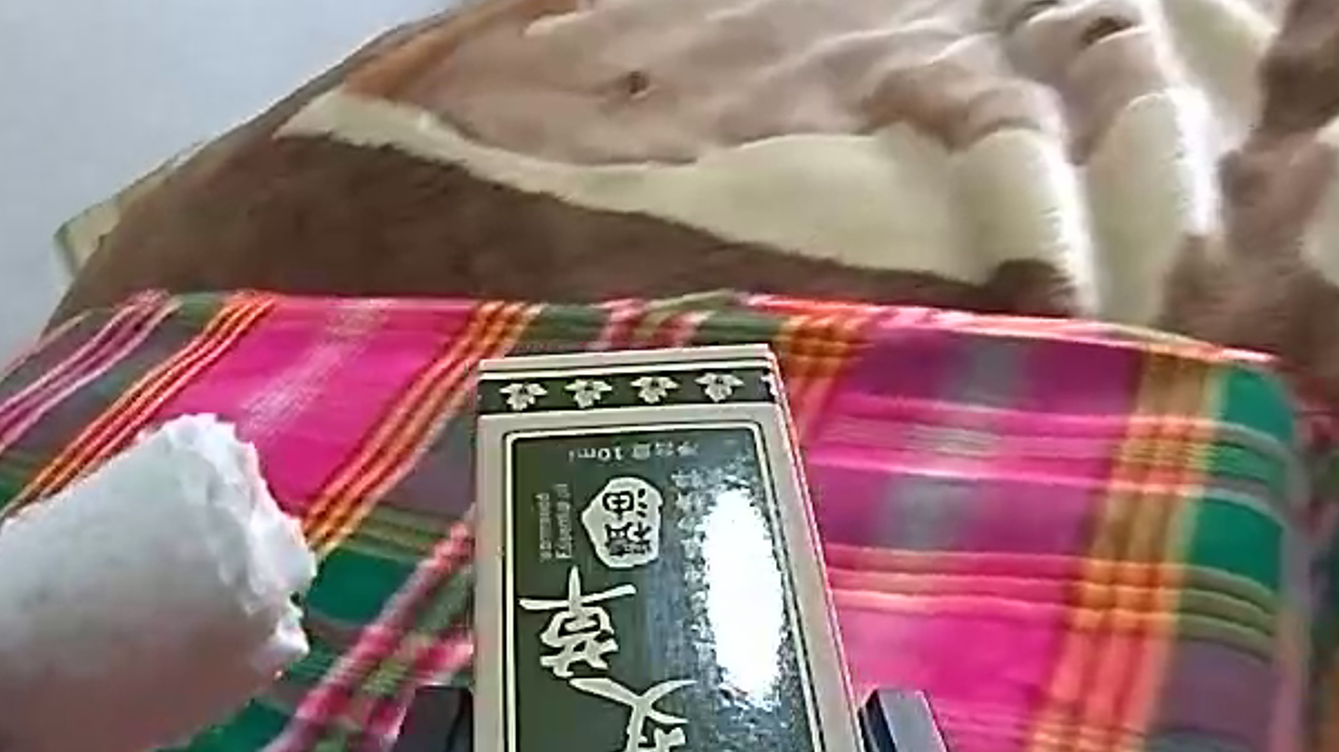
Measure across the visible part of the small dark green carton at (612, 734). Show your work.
Real size ≈ 2.9 cm
Edges: (476, 744), (852, 719)
Size in the image = √((852 - 476)² + (744 - 719)²) = 377 px
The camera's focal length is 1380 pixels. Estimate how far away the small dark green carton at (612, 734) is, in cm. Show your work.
Depth = focal length × real size / size in the image = 1380 × 2.9 / 377 = 10.6 cm
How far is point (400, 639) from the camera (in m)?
0.404
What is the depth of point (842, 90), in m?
0.878
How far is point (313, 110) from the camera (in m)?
0.895
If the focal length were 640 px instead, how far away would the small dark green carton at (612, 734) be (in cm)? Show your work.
Depth = focal length × real size / size in the image = 640 × 2.9 / 377 = 4.9 cm
